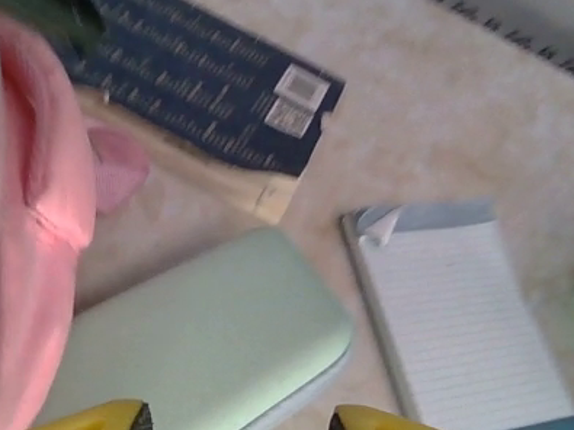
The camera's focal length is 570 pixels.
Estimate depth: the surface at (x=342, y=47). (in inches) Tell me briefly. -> Somewhere near 16.9 in.
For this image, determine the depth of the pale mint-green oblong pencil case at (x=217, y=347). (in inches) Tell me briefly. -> Depth: 9.0 in.
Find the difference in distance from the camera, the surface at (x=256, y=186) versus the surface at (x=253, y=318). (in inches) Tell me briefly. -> by 2.9 in
